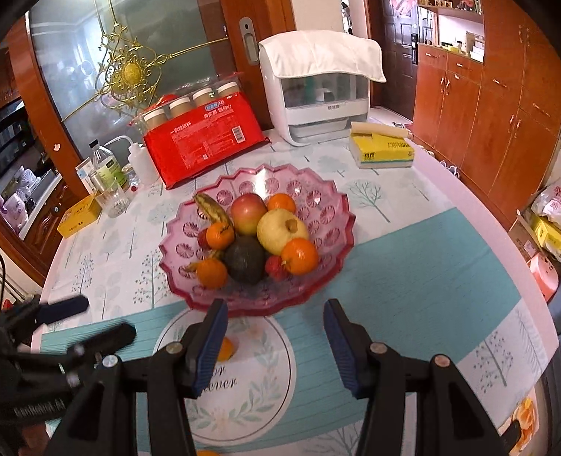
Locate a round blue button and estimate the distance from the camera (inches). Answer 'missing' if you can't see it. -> missing
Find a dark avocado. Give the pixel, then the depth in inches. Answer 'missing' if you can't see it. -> <245, 264>, 11.1 inches
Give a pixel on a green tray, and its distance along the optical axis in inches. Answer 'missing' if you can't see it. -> missing
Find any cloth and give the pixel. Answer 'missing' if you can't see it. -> <321, 55>
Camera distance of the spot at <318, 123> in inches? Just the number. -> 20.8
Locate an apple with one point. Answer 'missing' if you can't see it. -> <249, 213>
